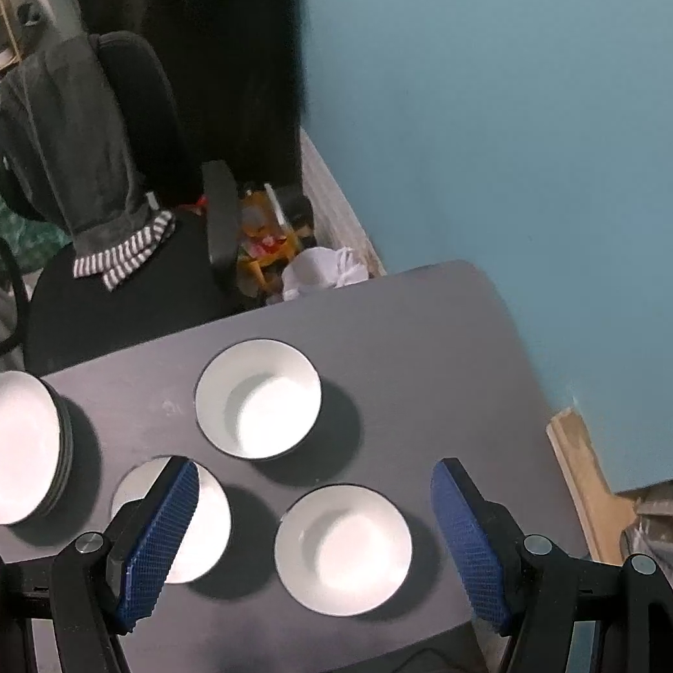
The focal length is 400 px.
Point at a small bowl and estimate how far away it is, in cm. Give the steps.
Pixel: (258, 392)
Endpoints: (258, 339), (258, 459)
Span in pixels = 459 − 339 = 120 px
Real span ≈ 11.1 cm
Distance = focal length × real span / span in pixels = 400 × 11.1 / 120 = 37.0 cm
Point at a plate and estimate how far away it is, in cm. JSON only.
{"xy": [7, 453], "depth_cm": 34.9}
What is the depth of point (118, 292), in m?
0.710
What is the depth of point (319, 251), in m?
0.841
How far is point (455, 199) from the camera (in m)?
0.451
